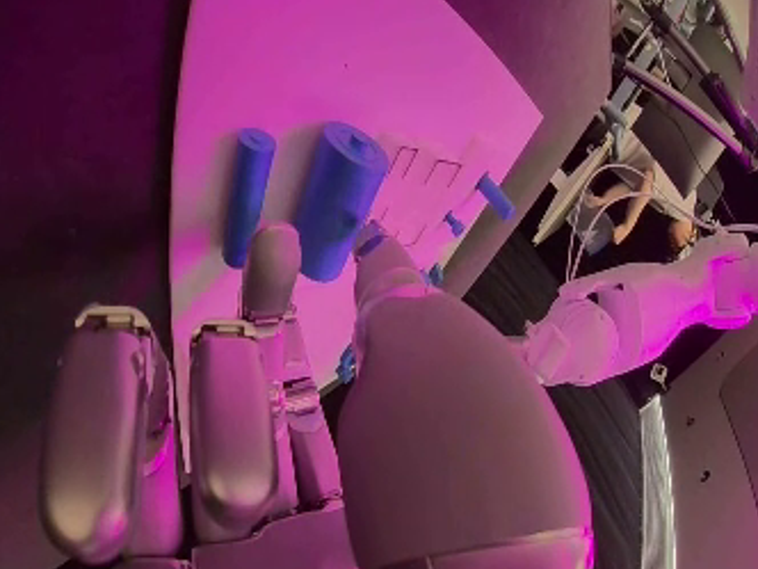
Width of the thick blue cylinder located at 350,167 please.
2.9 cm
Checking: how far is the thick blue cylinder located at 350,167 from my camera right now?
11.6 cm
